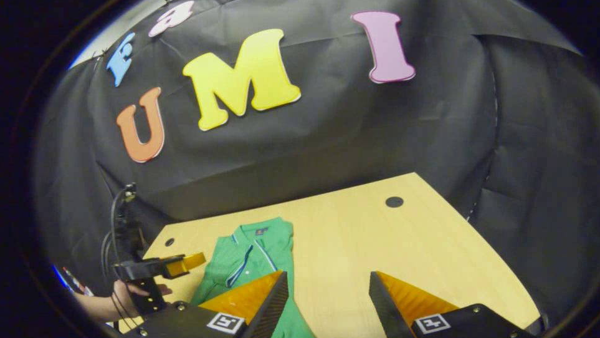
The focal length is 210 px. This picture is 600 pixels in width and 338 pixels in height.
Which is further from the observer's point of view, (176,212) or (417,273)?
(176,212)

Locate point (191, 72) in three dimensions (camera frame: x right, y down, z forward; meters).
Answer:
(-0.381, -0.377, 0.535)

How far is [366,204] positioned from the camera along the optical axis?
0.55 metres

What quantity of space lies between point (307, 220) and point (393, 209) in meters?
0.25

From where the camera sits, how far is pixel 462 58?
0.42 m

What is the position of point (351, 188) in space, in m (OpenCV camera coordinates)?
(0.175, 0.075, 0.662)

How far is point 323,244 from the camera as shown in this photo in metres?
0.44

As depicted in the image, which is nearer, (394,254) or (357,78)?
(394,254)

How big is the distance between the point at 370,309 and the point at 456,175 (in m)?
0.65

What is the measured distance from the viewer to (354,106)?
551mm

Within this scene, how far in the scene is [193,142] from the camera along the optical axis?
620 mm

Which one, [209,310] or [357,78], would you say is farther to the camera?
[357,78]

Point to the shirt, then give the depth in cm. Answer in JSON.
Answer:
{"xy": [253, 269], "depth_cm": 40.8}

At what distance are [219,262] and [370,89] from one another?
692 mm

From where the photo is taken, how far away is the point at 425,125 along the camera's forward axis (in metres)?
0.55

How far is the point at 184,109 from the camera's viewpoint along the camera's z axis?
0.58 m

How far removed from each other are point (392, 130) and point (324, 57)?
1.088 feet

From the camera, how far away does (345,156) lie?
627 mm
